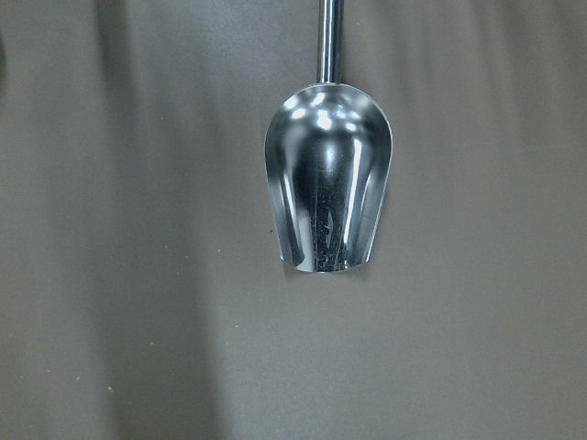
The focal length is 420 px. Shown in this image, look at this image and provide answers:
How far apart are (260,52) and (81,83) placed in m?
0.150

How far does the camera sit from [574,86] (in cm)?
36.5

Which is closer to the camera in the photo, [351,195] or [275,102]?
[351,195]

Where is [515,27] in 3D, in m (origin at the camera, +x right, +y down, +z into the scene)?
(0.191, -0.165, 0.365)

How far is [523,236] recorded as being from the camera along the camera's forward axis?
360mm

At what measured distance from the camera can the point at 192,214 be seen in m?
0.349

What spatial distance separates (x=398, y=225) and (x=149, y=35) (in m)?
0.262

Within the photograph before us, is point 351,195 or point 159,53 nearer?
point 351,195

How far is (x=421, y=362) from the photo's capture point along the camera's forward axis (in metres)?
0.353

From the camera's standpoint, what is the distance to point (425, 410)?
35.2 cm

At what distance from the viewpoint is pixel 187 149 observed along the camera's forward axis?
0.350 metres

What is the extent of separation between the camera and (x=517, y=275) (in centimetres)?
35.8

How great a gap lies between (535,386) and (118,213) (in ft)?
1.234

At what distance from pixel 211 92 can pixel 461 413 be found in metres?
0.340

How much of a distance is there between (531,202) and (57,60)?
414mm

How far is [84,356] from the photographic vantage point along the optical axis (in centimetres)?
34.2

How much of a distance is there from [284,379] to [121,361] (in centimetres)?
13.3

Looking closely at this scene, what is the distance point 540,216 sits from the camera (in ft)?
1.183

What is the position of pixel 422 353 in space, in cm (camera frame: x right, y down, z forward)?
(10.6, 11.2, 35.3)

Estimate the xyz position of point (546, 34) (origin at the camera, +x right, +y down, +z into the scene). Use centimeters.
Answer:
(21.8, -16.0, 36.6)
